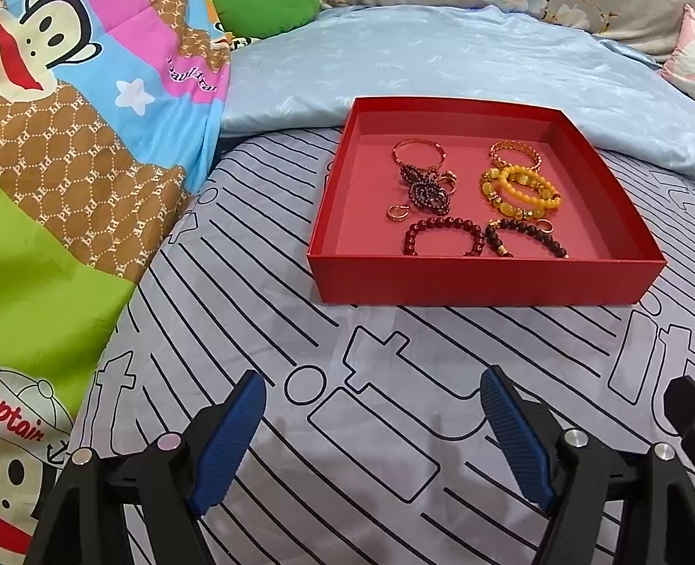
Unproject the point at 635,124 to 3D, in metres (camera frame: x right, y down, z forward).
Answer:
(0.401, -0.225, 0.307)

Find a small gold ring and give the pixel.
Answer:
[398,211]

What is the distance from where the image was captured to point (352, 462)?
0.162m

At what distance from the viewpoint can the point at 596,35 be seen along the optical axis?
0.642m

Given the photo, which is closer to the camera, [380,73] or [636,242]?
[636,242]

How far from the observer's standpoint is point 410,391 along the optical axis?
18.3cm

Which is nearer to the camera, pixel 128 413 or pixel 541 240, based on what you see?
pixel 128 413

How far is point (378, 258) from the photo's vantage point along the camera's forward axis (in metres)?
0.182

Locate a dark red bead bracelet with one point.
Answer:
(444,235)

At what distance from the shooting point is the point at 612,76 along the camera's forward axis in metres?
0.444

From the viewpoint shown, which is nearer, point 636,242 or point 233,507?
point 233,507

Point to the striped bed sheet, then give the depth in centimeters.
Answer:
[370,472], 15.8 centimeters

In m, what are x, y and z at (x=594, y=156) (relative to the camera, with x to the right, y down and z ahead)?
(0.225, -0.117, 0.234)

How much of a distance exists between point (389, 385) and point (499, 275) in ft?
0.293

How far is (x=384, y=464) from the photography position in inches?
6.28

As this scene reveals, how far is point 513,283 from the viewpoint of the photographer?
18.4 cm

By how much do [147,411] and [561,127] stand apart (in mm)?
463

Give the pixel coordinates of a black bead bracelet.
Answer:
[527, 238]

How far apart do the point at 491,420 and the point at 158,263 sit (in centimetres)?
28.7

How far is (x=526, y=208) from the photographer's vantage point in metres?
0.262

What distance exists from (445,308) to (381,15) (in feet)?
3.012
